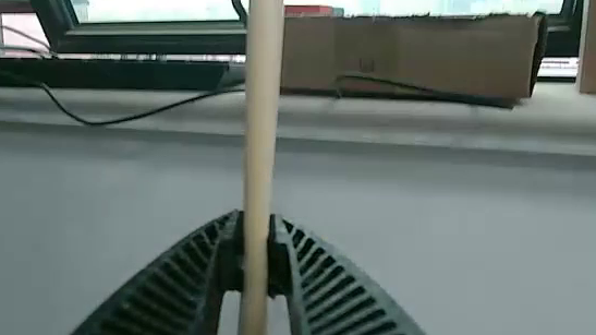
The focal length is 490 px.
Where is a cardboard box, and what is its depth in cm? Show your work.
Position in the image: (479, 56)
Edge pixels: (413, 18), (414, 84)
Apparent size = sqrt((414 - 413)**2 + (84 - 18)**2) = 66 px
True size ~ 4.2 cm
Distance from the camera = focal length * true size / apparent size = 490 * 4.2 / 66 = 31.2 cm
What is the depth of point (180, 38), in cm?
80.3
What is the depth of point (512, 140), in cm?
30.9
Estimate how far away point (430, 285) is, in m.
0.37
